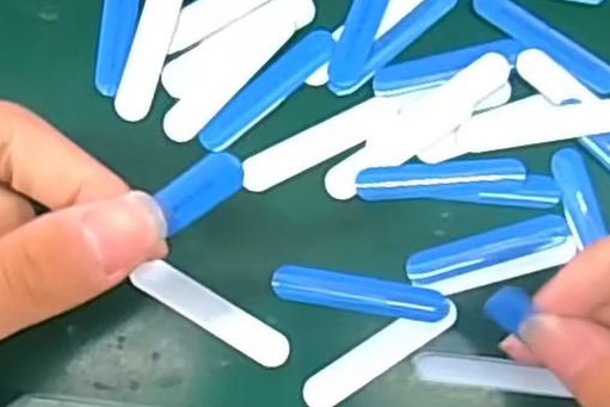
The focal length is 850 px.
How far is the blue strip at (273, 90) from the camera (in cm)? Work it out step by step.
Endpoints: (202, 147), (332, 35)
Physical size ≈ 5.0 cm
Apparent size = sqrt((332 - 202)^2 + (147 - 35)^2) = 172 px
Distance from the camera = focal length * physical size / apparent size = 850 * 5.0 / 172 = 24.7 cm
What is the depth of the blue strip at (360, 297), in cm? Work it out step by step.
Endpoints: (270, 280), (449, 309)
Physical size ≈ 5.2 cm
Apparent size = sqrt((449 - 270)^2 + (309 - 280)^2) = 181 px
Distance from the camera = focal length * physical size / apparent size = 850 * 5.2 / 181 = 24.4 cm
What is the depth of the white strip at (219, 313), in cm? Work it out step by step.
Endpoints: (137, 267), (287, 360)
Physical size ≈ 5.0 cm
Apparent size = sqrt((287 - 137)^2 + (360 - 267)^2) = 176 px
Distance from the camera = focal length * physical size / apparent size = 850 * 5.0 / 176 = 24.1 cm
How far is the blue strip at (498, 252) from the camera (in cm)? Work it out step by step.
Endpoints: (405, 273), (566, 224)
Physical size ≈ 5.0 cm
Apparent size = sqrt((566 - 405)^2 + (273 - 224)^2) = 168 px
Distance from the camera = focal length * physical size / apparent size = 850 * 5.0 / 168 = 25.3 cm
